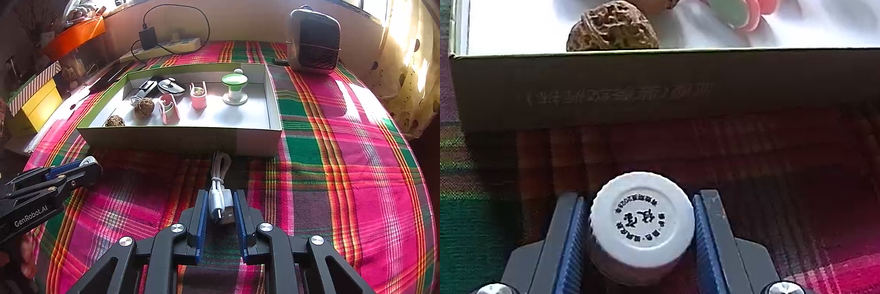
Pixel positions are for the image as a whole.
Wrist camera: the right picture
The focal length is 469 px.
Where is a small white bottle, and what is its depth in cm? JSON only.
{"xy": [641, 225], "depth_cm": 11.2}
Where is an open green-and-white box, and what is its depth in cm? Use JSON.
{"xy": [713, 87], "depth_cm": 15.0}
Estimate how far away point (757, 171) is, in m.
0.157
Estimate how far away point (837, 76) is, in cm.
16.2
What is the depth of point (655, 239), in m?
0.111
